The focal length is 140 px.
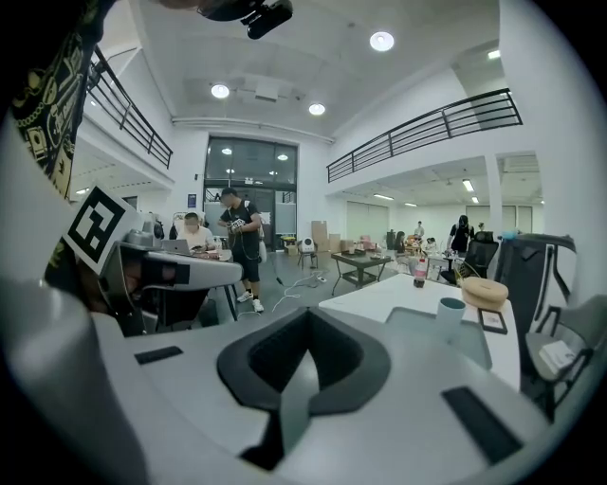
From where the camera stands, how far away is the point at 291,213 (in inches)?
232.83

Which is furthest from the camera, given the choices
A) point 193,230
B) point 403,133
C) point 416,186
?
point 416,186

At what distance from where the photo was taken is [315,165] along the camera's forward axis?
18.951ft

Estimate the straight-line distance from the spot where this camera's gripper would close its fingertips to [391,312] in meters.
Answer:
0.53

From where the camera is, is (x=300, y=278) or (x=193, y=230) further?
(x=300, y=278)

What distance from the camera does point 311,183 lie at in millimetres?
5805

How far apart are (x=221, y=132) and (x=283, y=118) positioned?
237.4 cm

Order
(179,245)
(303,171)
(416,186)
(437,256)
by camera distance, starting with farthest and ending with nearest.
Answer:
(303,171)
(416,186)
(437,256)
(179,245)

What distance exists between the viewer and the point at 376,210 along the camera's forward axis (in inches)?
278.60

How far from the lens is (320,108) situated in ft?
12.19

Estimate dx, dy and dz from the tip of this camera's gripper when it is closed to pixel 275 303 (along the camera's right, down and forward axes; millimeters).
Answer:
(-456, 855, 1794)

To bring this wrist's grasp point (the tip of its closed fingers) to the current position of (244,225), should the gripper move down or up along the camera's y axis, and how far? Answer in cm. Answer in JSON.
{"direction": "up", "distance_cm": 22.4}

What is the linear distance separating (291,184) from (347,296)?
227.67 inches

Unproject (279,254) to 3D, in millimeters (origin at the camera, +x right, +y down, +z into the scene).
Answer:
(-1106, 571, 5395)

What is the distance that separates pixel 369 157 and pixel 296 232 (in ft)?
12.48

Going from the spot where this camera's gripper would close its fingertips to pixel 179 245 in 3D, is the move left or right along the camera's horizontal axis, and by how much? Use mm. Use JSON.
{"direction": "left", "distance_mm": 1492}

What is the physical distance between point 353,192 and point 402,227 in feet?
10.89

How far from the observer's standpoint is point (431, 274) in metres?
2.56

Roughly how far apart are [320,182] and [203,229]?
515.7cm

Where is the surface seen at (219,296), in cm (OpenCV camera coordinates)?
(-142.5, 91.2, 200.6)

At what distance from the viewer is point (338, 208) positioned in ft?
21.05

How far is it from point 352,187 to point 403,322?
491.1 centimetres

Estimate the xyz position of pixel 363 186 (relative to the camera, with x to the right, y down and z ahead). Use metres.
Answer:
(1.867, -1.802, 4.508)

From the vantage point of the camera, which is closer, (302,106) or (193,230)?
(193,230)

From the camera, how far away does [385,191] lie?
4.95 meters

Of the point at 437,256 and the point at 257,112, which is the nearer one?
the point at 437,256

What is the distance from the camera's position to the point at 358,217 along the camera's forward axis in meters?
6.81
